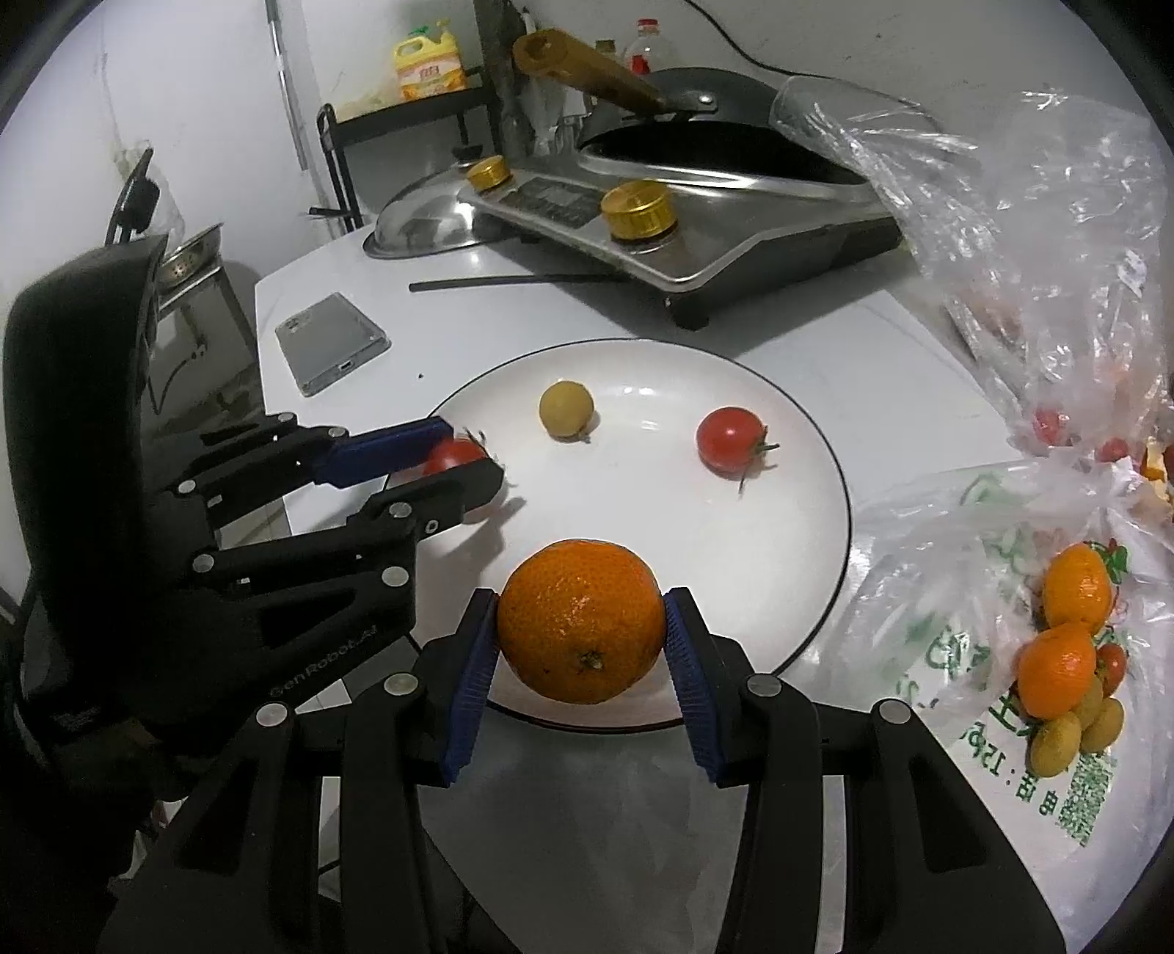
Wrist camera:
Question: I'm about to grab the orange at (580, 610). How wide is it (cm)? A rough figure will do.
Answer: Approximately 4 centimeters

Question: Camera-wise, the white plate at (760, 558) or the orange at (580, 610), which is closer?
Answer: The orange

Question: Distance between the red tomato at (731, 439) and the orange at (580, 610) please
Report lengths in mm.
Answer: Approximately 104 millimeters

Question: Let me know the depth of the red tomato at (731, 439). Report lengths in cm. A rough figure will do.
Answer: Approximately 17 centimeters

